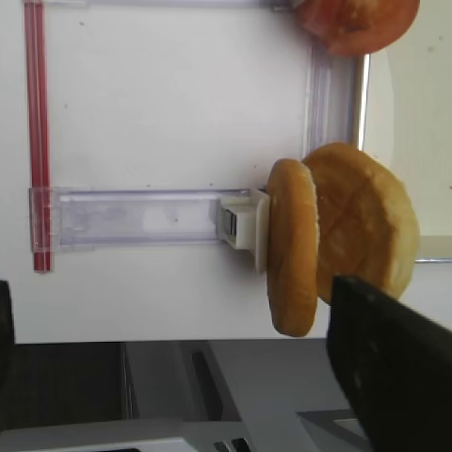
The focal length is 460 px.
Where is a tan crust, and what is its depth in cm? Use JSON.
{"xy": [294, 221], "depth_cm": 20.1}
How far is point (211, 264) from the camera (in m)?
0.294
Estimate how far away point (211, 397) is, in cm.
61.1
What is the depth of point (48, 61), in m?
0.266
